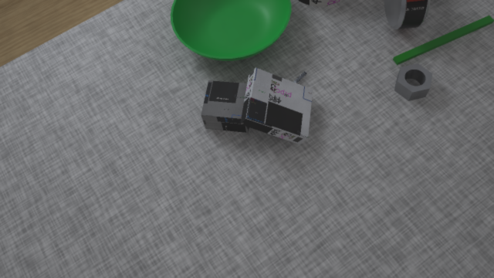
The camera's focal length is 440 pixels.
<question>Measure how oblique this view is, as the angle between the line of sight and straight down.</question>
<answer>27 degrees</answer>
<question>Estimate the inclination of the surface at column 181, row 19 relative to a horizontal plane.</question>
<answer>51 degrees</answer>
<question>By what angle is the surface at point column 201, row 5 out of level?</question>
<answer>34 degrees</answer>
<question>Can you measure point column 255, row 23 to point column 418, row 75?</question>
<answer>231 mm</answer>
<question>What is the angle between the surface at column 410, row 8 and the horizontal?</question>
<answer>65 degrees</answer>
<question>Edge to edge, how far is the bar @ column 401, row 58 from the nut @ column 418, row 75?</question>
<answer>17 mm</answer>
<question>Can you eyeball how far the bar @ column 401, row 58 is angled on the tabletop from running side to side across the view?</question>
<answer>24 degrees</answer>
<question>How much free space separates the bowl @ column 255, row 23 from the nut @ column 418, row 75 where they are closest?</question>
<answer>153 mm</answer>
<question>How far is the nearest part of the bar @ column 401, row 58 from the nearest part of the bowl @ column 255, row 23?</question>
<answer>145 mm</answer>
